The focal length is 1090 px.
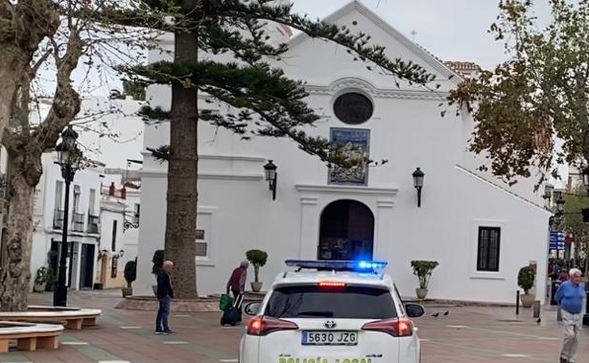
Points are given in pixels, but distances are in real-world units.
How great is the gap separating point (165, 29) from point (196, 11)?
19.1 feet

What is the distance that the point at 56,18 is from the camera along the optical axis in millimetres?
16762

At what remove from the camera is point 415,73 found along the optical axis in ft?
97.2

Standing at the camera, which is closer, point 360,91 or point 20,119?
point 20,119

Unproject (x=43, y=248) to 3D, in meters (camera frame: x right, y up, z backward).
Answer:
(-11.76, -3.18, -53.17)

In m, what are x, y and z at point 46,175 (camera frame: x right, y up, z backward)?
(-11.50, 0.26, -52.63)

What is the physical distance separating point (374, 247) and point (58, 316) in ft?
63.1

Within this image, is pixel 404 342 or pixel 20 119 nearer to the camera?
pixel 404 342

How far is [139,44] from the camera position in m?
20.3

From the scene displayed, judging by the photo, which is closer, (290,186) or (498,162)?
(498,162)

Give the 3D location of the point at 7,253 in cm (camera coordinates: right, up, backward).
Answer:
(-597, -151, -2364)

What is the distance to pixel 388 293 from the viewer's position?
1044cm

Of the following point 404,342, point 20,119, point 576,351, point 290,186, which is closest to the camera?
point 404,342

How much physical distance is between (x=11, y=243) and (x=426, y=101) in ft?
69.6

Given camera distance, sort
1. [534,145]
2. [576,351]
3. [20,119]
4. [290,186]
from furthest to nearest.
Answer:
1. [290,186]
2. [534,145]
3. [20,119]
4. [576,351]

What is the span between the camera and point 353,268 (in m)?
11.5

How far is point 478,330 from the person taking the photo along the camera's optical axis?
87.4ft

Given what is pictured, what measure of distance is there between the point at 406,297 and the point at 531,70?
588 inches

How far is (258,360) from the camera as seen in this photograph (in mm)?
10177

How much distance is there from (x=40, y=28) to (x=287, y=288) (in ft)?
26.5

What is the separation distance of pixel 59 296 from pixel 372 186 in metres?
15.0

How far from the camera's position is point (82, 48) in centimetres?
2055

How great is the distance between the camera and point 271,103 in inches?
1163
